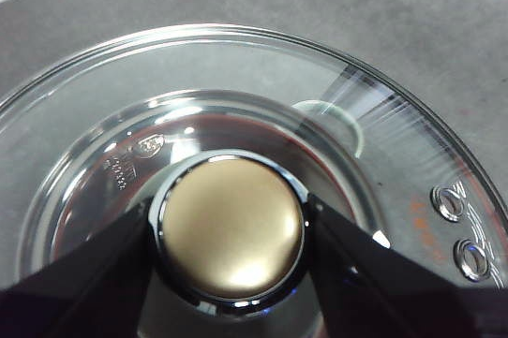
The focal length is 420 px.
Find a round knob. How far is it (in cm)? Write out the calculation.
Position in the image: (232, 216)
Edges: (162, 216), (301, 239)
Size in the image = sqrt((301 - 162)^2 + (239 - 216)^2) = 141 px
True size ≈ 3.7 cm
Depth = focal length * true size / size in the image = 420 * 3.7 / 141 = 11.0 cm
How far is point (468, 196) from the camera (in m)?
0.19
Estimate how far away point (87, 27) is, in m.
0.59
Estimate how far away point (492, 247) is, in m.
0.17
